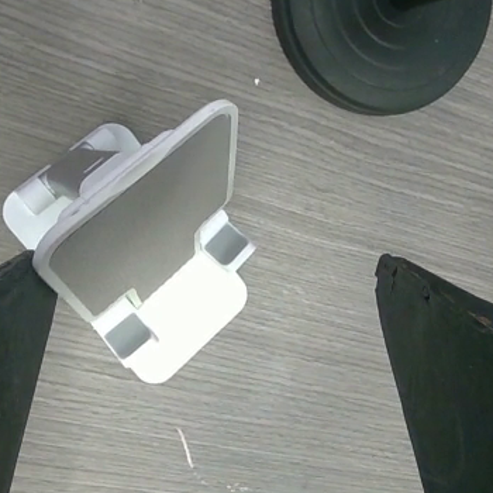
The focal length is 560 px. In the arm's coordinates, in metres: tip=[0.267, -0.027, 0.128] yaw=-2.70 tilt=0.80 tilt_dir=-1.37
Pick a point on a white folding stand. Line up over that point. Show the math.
White folding stand: pixel (165, 231)
Going straight down, the gripper lands at: (190, 238)
Gap right in the image ≈ -0.010 m
Gap up in the image ≈ 0.005 m
Image right, in the arm's axes = (cos(yaw), sin(yaw)) = (cos(-2.70), sin(-2.70)) = (-0.904, -0.427)
Image up, in the arm's axes = (-sin(yaw), cos(yaw)) = (0.427, -0.904)
Move = gap right × image right + gap up × image up = -0.010 × (-0.904, -0.427) + 0.005 × (0.427, -0.904) = (0.011, 0.000) m
Goal = tip + move = (0.267, -0.027) + (0.011, 0.000) = (0.278, -0.027) m
Distance to move = √(0.011² + 0.000²) = 0.011 m
Lined up before the move (within 0.02 m)? 0.011 < 0.02, so yes
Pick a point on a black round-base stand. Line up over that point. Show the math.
Black round-base stand: pixel (378, 59)
Going straight down, the gripper lands at: (190, 238)
Gap right in the image ≈ 0.098 m
Gap up in the image ≈ 0.070 m
Image right, in the arm's axes = (cos(yaw), sin(yaw)) = (cos(-2.70), sin(-2.70)) = (-0.904, -0.427)
Image up, in the arm's axes = (-sin(yaw), cos(yaw)) = (0.427, -0.904)
Move = gap right × image right + gap up × image up = 0.098 × (-0.904, -0.427) + 0.070 × (0.427, -0.904) = (-0.059, -0.105) m
Goal = tip + move = (0.267, -0.027) + (-0.059, -0.105) = (0.208, -0.132) m
Distance to move = √((-0.059)² + (-0.105)²) = 0.120 m
Lined up before the move (within 0.02 m)? 0.120 ≥ 0.02, so no
